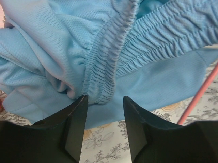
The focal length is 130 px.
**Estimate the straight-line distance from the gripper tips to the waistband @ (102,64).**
about 38 millimeters

